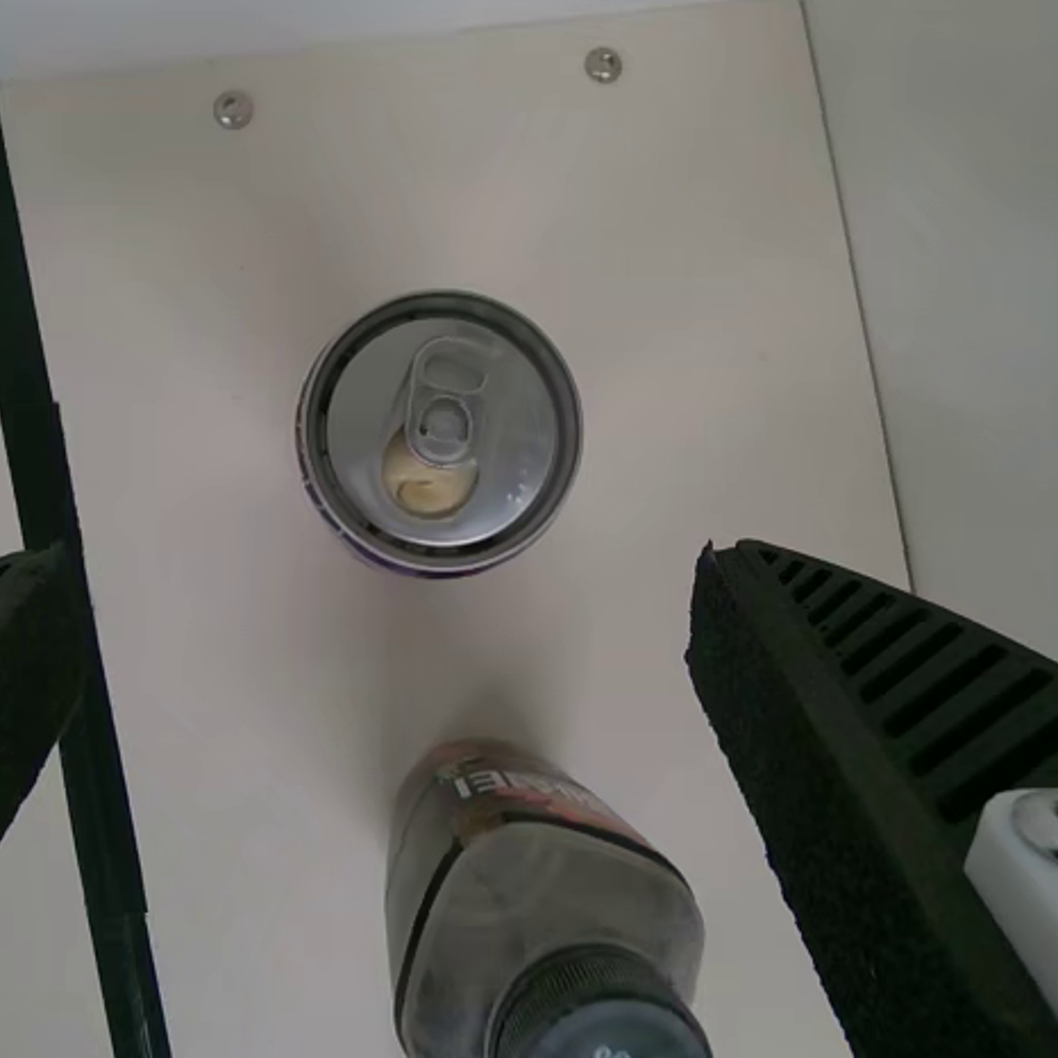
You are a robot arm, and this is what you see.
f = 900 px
Edge to edge, how wide is the upright can in millimetres? A rough figure will do. Use a full sentence. The upright can has a width of 55 mm.
Camera-to-upright can range in millimetres? A rough figure will do. Use a full sentence. The photo places the upright can at a depth of 173 mm.
